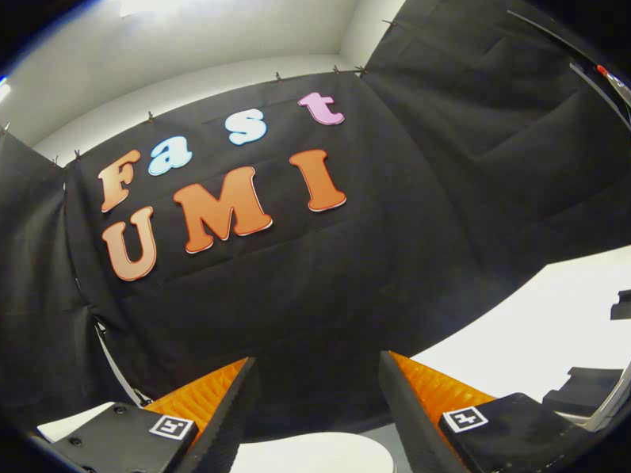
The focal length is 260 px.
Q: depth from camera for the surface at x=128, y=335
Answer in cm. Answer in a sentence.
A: The surface at x=128, y=335 is at a depth of 79.5 cm.
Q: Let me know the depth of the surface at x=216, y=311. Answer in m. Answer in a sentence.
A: Relative to the camera, the surface at x=216, y=311 sits at a depth of 0.885 m.
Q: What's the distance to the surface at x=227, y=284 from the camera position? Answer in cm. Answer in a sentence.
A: The surface at x=227, y=284 lies at roughly 90.7 cm from the camera.
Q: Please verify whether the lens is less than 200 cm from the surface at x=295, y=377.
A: Yes.
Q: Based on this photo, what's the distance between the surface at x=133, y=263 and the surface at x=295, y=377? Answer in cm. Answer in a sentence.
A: The vector from the surface at x=133, y=263 to the surface at x=295, y=377 has a length of 86.0 cm.
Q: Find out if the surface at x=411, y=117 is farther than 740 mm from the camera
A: Yes.
